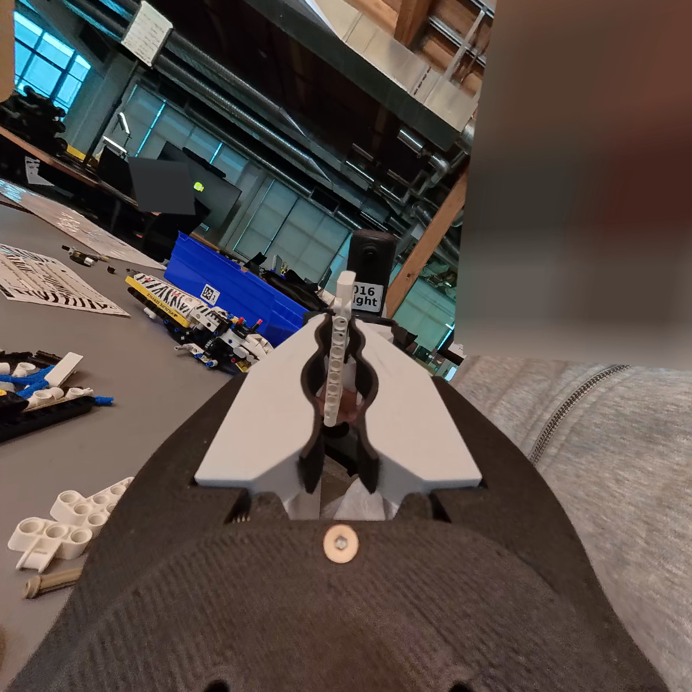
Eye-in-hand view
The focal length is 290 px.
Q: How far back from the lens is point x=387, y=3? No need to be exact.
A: Looks like 2.65m.
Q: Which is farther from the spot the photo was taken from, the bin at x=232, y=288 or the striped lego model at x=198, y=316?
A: The bin is further.
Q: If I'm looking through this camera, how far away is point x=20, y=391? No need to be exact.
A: About 0.16m from the camera.
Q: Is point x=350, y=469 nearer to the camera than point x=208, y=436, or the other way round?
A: Point x=208, y=436 is in front.
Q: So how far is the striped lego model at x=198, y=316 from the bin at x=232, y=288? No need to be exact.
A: It comes to 0.24m.
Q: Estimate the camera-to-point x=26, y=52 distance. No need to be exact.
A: 4.96m.
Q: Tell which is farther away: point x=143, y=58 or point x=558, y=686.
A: Probably point x=143, y=58.
